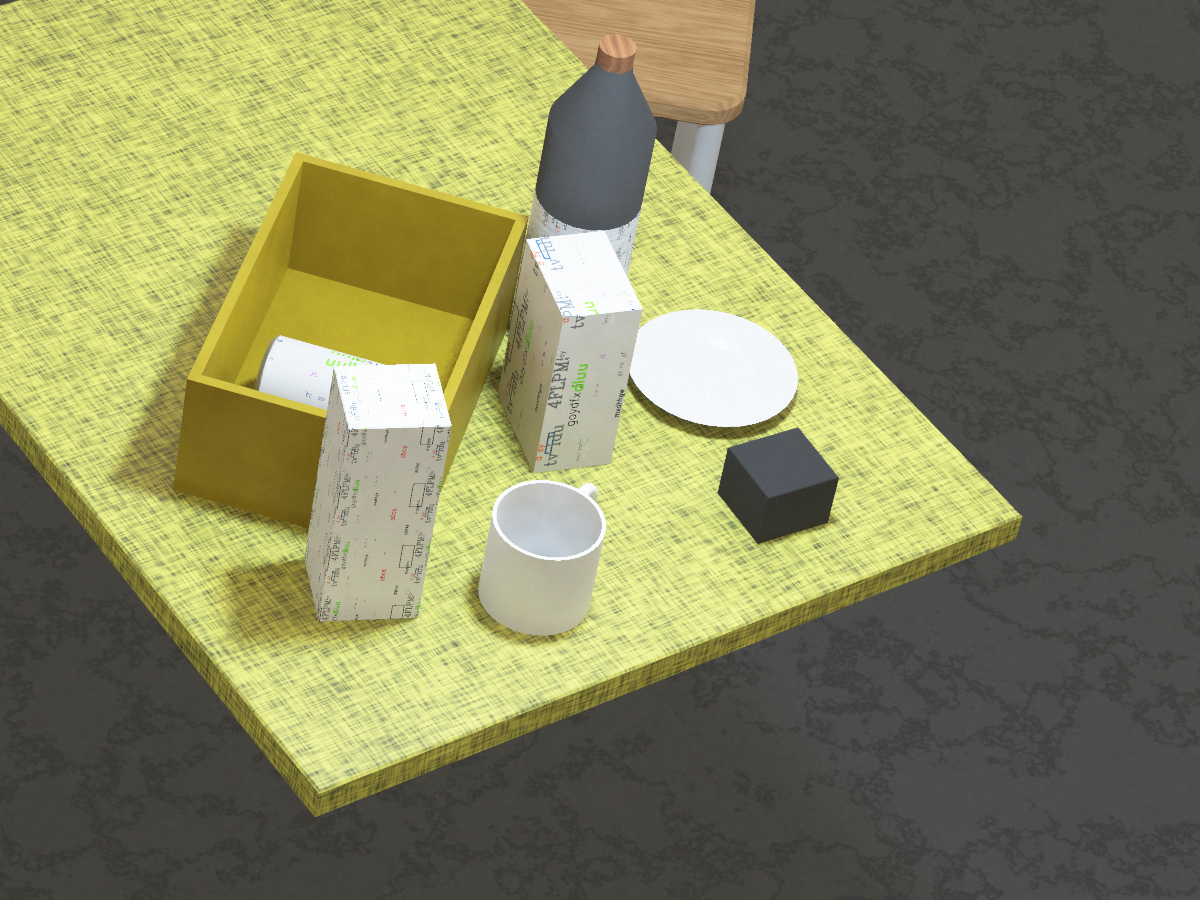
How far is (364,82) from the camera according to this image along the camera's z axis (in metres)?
4.268

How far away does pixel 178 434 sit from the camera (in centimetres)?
390.3

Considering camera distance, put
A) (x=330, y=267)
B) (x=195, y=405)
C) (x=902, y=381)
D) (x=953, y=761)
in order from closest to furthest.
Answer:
(x=195, y=405) → (x=330, y=267) → (x=953, y=761) → (x=902, y=381)

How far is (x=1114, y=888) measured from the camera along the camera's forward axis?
4924 mm

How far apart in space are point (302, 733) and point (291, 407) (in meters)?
0.263

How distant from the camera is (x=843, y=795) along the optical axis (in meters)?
4.962

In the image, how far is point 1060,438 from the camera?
5.417 metres

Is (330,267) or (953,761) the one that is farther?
(953,761)

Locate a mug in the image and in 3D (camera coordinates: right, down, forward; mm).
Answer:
(542, 556), at (-44, 82, 3743)

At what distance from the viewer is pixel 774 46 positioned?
19.230ft

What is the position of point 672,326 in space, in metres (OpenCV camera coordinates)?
(0.061, -0.104, 4.071)

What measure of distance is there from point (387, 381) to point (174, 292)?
407 millimetres

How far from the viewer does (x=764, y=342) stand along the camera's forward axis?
4072 millimetres

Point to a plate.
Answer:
[713, 368]

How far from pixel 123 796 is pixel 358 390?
124.6 centimetres

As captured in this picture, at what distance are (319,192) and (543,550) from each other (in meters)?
0.379

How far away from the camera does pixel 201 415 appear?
3.796 meters

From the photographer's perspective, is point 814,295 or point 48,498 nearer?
point 48,498

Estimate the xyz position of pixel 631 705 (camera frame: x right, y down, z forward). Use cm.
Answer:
(3.3, 26.4, 501.1)
